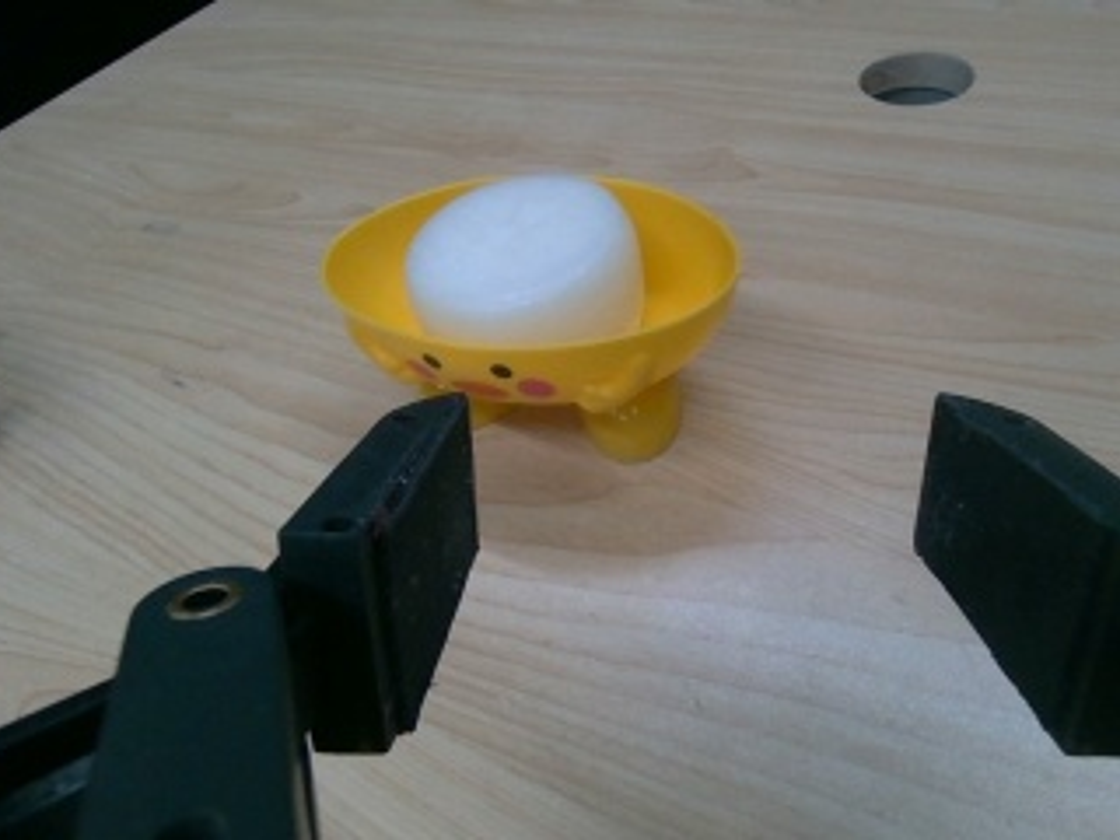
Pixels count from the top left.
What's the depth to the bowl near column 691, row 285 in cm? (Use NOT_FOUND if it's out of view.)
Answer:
21.8
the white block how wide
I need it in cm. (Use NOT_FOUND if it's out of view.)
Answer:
6.3
